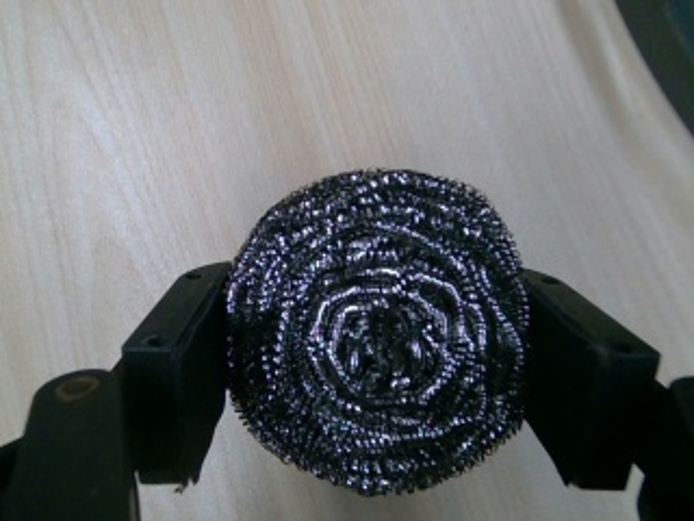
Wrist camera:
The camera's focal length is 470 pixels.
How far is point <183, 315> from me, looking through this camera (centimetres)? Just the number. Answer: 7.0
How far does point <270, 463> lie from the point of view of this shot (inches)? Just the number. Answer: 5.3
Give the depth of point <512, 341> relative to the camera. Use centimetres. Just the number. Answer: 6.9
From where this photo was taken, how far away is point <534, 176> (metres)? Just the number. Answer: 0.140
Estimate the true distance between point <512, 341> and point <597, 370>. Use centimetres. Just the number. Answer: 1.1
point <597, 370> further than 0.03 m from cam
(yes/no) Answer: Yes.
